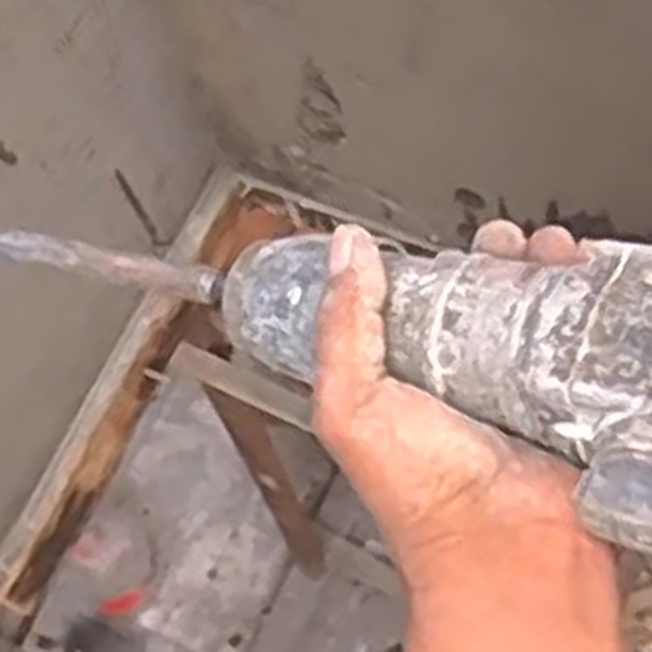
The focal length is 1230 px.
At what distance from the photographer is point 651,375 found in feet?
1.143

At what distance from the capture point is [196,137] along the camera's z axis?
879 millimetres

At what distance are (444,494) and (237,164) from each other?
0.588 meters

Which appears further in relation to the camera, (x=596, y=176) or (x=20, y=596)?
(x=20, y=596)

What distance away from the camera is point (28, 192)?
0.715m

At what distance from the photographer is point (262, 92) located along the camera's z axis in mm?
808

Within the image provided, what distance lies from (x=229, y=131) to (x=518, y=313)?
20.98 inches

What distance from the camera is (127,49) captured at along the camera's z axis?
0.752 m

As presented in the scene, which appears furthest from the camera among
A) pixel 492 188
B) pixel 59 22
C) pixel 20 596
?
pixel 20 596

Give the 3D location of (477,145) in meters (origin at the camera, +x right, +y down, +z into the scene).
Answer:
(0.095, -0.113, 0.761)

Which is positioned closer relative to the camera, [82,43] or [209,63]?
[82,43]

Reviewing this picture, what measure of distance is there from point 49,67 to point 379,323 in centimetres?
36.7

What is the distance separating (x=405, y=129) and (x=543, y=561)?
46.0 cm

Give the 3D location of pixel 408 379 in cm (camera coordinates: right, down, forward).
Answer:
(2.7, 1.7, 40.3)

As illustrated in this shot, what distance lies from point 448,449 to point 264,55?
0.455 metres

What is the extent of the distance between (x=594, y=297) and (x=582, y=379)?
27 millimetres

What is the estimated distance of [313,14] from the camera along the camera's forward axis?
70.5 cm

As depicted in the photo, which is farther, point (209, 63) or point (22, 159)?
point (209, 63)

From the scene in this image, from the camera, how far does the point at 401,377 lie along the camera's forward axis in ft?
1.323

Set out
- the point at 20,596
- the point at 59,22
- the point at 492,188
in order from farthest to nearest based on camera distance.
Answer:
1. the point at 20,596
2. the point at 492,188
3. the point at 59,22

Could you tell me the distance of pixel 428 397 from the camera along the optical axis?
0.388m

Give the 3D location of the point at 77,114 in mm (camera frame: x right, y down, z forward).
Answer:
(-148, -127, 735)

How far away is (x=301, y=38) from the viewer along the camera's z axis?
2.406ft
